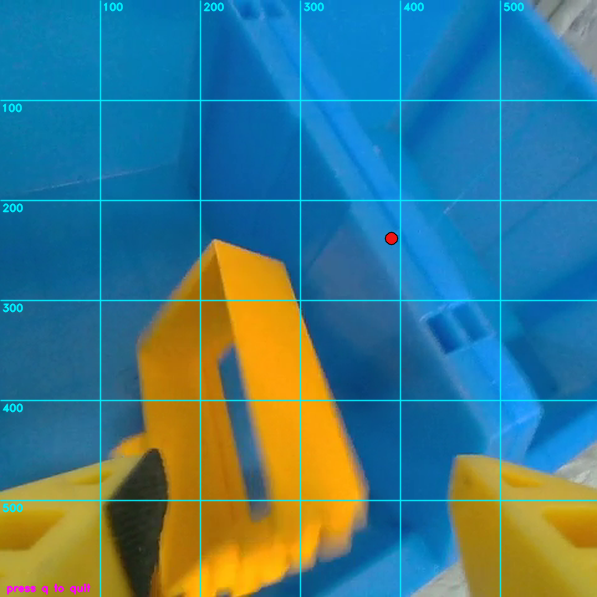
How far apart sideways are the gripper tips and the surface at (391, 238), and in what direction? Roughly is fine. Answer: 26 millimeters right
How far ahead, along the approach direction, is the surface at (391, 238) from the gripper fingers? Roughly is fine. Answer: 72 millimeters
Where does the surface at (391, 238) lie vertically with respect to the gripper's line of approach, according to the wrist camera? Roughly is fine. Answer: 25 millimeters up
